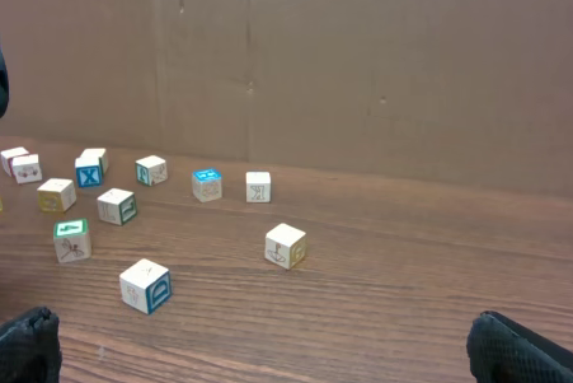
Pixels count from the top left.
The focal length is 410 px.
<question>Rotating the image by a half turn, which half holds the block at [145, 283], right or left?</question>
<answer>right</answer>
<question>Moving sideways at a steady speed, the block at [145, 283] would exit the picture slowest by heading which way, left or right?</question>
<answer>right</answer>
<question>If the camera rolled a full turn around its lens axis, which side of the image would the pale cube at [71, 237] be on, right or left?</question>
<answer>left</answer>
